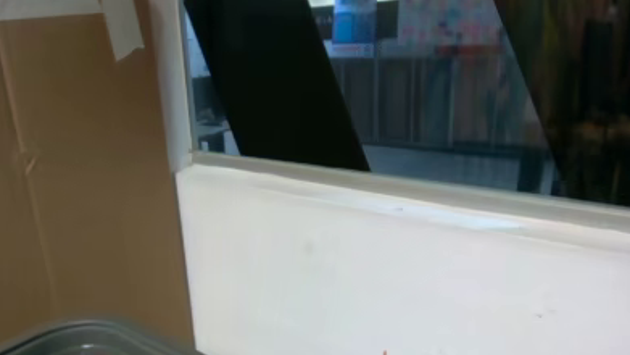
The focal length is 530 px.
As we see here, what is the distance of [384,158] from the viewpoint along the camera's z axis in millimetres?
613

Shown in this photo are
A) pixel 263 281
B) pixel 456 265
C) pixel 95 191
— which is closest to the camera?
pixel 456 265

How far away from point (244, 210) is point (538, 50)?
390 mm

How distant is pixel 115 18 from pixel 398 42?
353 mm

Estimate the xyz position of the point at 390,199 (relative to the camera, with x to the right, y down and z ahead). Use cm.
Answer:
(7.9, 2.4, 58.0)

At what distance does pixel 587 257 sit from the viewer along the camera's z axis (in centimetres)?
47.9

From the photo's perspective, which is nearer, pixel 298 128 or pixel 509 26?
pixel 509 26

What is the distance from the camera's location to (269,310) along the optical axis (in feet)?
2.371

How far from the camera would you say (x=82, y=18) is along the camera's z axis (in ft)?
2.013

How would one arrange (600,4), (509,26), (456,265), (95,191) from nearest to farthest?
1. (600,4)
2. (509,26)
3. (456,265)
4. (95,191)

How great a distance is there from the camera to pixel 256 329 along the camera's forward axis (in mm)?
748

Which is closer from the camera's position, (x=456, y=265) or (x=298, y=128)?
(x=456, y=265)

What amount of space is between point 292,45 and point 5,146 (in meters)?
0.354

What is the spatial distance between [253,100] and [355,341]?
338mm

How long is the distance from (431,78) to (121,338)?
1.320 ft

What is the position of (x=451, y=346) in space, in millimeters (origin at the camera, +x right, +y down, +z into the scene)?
(146, 182, 573)

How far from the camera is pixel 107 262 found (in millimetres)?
678

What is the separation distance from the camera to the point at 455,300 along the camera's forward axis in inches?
22.00

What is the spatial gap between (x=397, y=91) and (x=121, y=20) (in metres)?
0.359

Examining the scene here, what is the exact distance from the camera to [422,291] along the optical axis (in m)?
0.579

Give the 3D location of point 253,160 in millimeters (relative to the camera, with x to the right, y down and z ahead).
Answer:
(-86, -23, 719)

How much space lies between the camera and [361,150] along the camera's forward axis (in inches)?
24.77

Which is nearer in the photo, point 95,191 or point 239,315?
point 95,191
